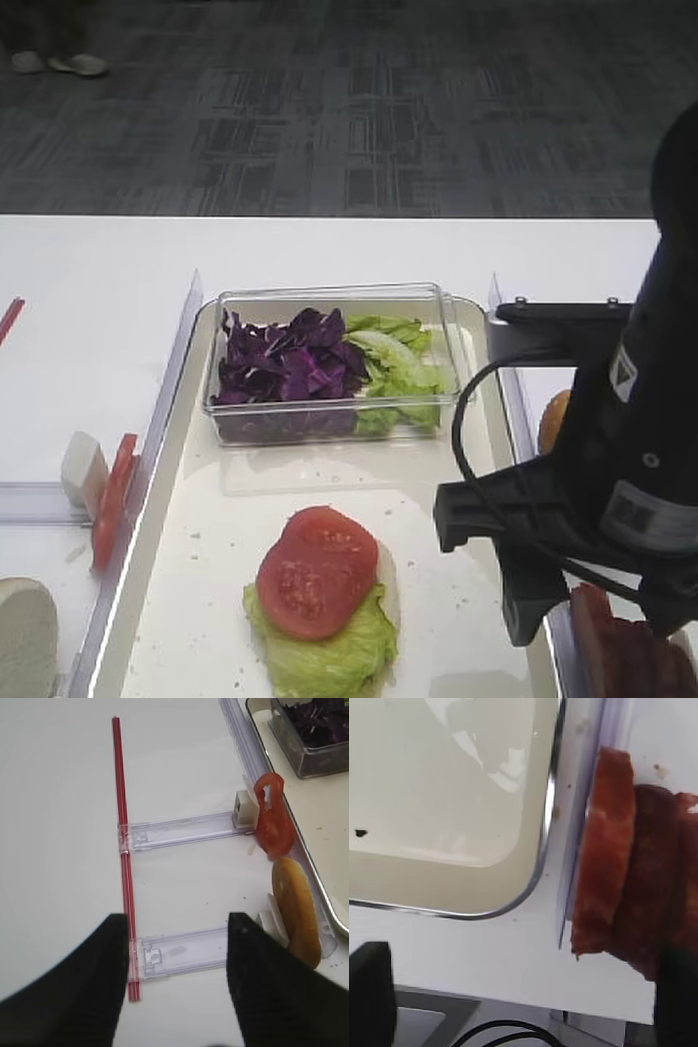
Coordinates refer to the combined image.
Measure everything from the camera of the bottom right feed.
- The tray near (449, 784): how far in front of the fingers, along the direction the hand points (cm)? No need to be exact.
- 10 cm
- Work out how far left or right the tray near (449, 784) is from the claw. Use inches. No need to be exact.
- Left 1 in
